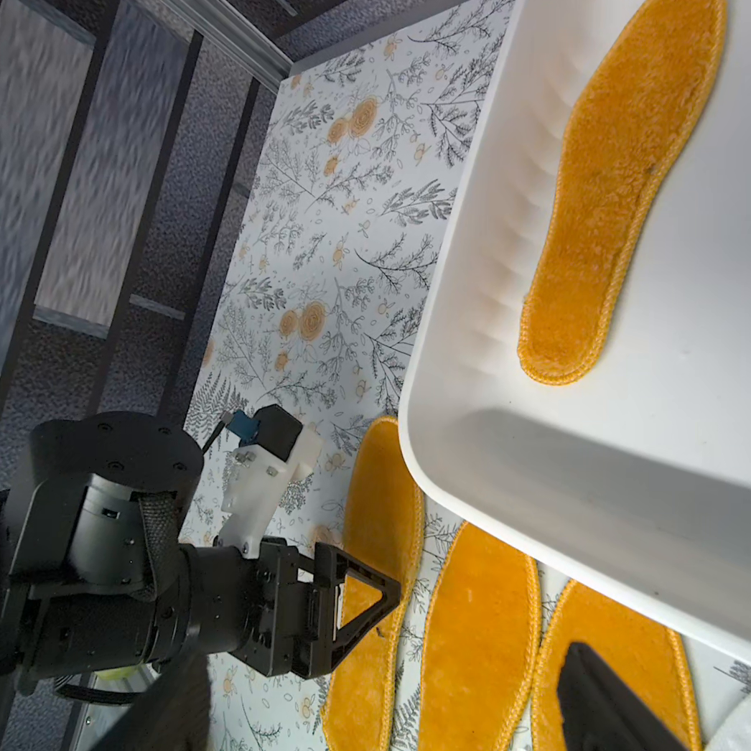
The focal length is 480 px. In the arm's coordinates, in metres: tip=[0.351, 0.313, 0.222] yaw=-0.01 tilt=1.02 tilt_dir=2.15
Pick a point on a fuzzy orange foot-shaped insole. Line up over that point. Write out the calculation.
Fuzzy orange foot-shaped insole: pixel (643, 98)
Where the gripper would land: (655, 613)
Gap right in the picture: about 0.037 m (as if seen from straight overhead; perspective puts the point's pixel left of the landing spot)
Gap up in the picture: about 0.269 m
Picture right, in the arm's axes = (cos(yaw), sin(yaw)) = (cos(-0.01), sin(-0.01)) = (1.000, -0.010)
Picture up, in the arm's axes = (-sin(yaw), cos(yaw)) = (0.010, 1.000)
Move = gap right * picture right + gap up * picture up = 0.037 * (1.000, -0.010) + 0.269 * (0.010, 1.000) = (0.040, 0.269) m
Target = tip + move = (0.351, 0.313) + (0.040, 0.269) = (0.391, 0.582) m
Distance to move = sqrt(0.040^2 + 0.269^2) = 0.272 m
Lined up to begin with (within 0.02 m)? 0.272 >= 0.02, so no
